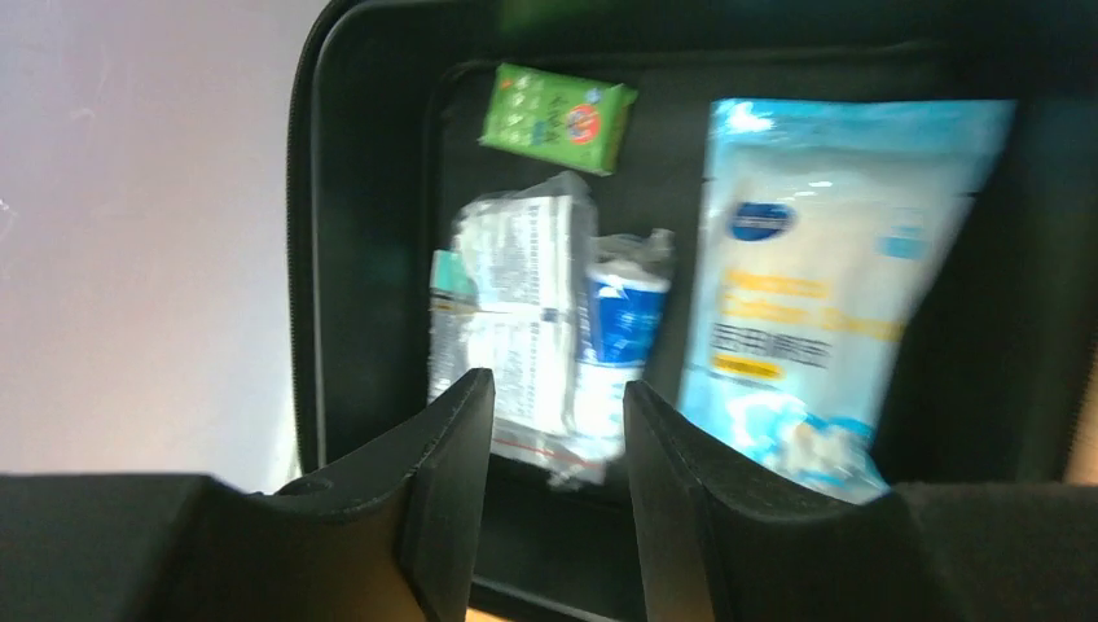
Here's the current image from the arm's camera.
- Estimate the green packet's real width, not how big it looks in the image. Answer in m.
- 0.035 m
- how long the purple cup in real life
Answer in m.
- No purple cup in view, so I can't say.
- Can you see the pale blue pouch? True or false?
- true
